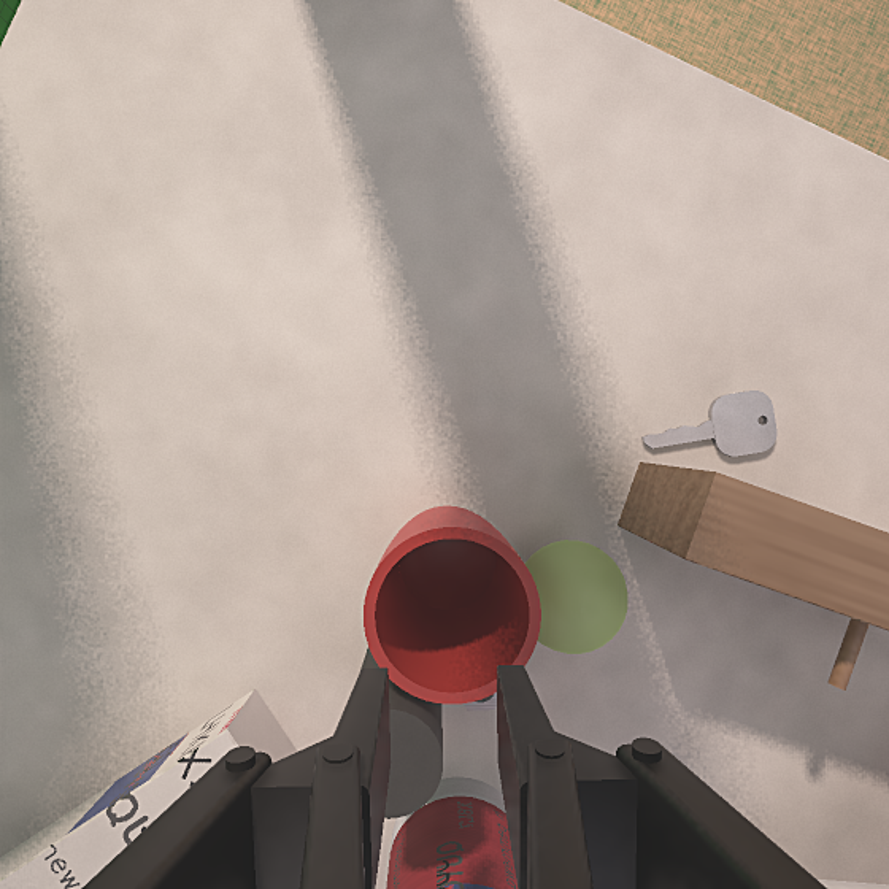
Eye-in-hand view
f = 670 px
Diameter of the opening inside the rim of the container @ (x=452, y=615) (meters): 0.045
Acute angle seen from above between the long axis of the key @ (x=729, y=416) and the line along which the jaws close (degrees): 8
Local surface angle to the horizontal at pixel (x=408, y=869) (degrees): 90
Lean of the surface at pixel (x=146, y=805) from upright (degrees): 90
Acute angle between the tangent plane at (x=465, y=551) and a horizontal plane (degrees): 0
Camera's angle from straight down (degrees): 1
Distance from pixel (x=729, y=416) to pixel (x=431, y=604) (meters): 0.146
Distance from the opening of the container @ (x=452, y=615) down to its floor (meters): 0.082
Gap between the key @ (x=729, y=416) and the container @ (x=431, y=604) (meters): 0.072
